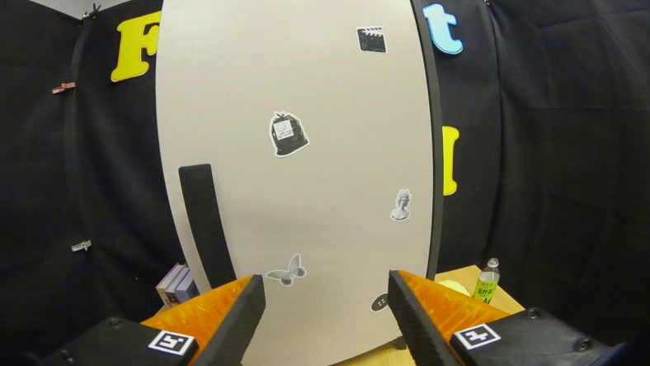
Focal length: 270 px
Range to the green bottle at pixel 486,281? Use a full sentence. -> The camera is separated from the green bottle at pixel 486,281 by 57.6cm.
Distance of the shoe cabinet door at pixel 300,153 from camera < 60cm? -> Yes.
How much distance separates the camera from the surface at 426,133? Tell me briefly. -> The surface at 426,133 lies at roughly 36.9cm from the camera.
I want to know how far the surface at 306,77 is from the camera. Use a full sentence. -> The z-distance from the camera to the surface at 306,77 is 28.2cm.
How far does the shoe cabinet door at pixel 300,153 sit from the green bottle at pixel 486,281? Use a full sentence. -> The vector from the green bottle at pixel 486,281 to the shoe cabinet door at pixel 300,153 has a length of 62.8cm.
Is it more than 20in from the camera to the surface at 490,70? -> Yes.
